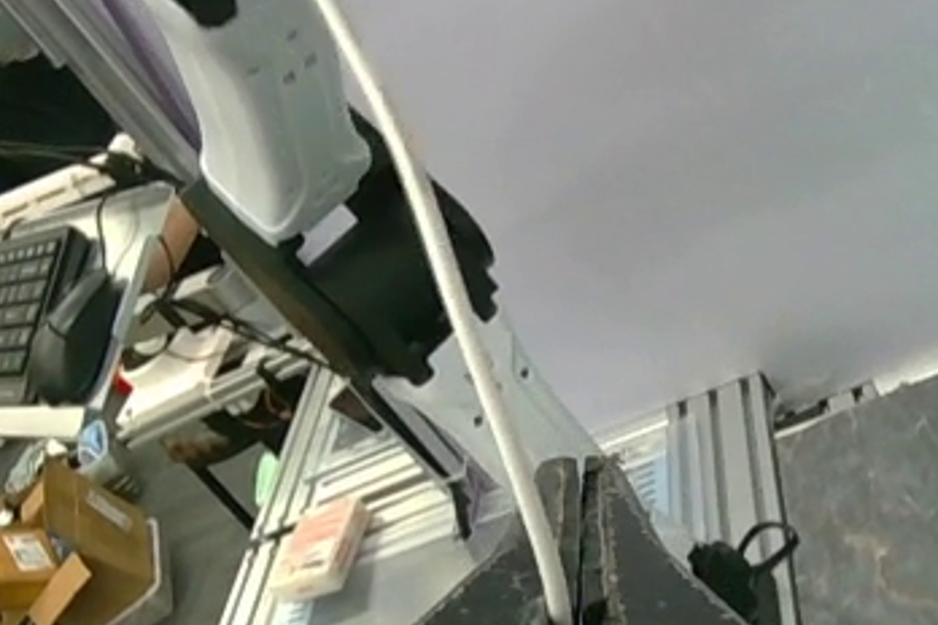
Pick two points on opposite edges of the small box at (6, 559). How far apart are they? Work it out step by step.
Physical span ≈ 19.1 cm
Endpoints: (6, 529), (6, 610)
Apparent span = 610 - 529 = 81 px
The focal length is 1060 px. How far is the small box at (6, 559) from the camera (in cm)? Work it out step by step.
Distance = focal length × physical span / apparent span = 1060 × 19.1 / 81 = 250.0 cm
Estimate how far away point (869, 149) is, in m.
0.788
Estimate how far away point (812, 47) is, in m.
0.740
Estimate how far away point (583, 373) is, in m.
0.935
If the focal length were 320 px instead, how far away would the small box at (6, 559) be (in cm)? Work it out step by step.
Distance = focal length × physical span / apparent span = 320 × 19.1 / 81 = 75.5 cm
